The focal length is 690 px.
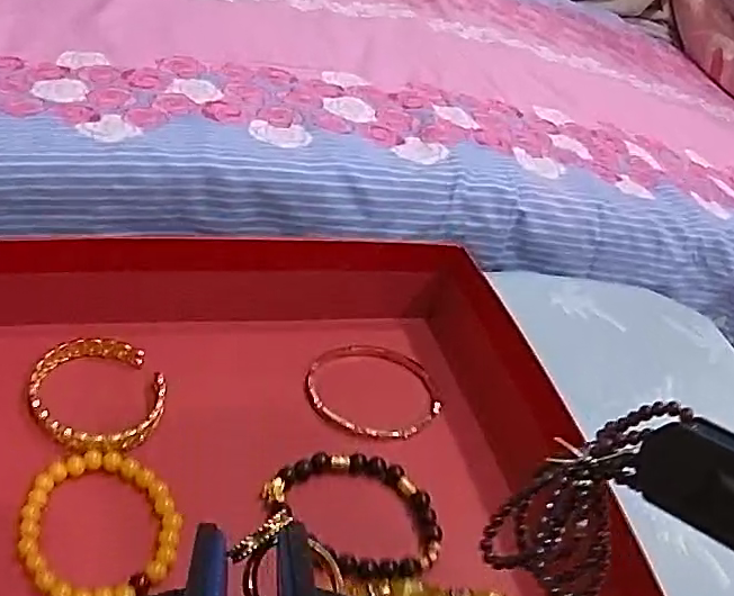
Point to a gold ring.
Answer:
(263, 589)

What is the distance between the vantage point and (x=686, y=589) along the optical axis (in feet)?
0.886

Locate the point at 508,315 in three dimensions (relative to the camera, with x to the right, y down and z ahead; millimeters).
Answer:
(63, 7, 303)

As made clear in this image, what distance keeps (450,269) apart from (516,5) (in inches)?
30.07

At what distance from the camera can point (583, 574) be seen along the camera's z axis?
174 millimetres

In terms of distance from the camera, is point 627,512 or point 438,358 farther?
point 438,358

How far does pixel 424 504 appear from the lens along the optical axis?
26.7cm

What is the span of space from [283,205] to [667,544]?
0.272 m

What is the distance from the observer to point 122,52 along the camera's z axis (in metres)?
0.465

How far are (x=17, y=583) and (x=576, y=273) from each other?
0.402m

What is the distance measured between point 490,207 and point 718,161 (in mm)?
409

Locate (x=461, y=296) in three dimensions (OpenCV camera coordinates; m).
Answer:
(0.046, -0.001, 0.337)

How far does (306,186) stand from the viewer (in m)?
0.394

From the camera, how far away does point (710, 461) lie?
0.429 feet

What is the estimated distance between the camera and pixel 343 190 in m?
0.402

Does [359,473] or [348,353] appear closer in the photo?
[359,473]

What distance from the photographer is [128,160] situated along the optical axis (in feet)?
1.177
